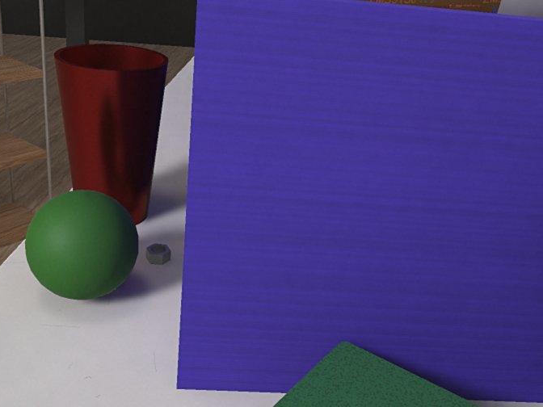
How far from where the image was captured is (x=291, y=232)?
25.1cm

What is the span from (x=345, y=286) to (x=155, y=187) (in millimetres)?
239

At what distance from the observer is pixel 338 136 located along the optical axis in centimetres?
23.5

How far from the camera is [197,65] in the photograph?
220 mm

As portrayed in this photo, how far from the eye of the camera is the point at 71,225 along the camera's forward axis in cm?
30.2

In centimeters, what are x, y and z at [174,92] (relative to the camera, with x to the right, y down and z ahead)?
(-10.6, -12.1, 69.2)

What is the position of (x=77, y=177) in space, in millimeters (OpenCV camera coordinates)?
(-120, -16, 392)

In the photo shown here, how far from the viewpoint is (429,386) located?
0.832ft

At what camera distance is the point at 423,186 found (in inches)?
9.69

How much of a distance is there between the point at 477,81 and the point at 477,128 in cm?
1.8

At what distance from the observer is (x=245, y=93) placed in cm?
22.5

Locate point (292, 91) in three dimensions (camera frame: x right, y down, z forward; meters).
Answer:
(0.008, -0.040, 0.226)

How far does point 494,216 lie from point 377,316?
0.206 feet

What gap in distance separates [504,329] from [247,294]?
11.4 cm

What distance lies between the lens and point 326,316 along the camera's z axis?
0.27 meters

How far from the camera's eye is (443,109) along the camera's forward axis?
0.765 ft

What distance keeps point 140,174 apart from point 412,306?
0.648 ft

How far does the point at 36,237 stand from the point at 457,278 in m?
0.20
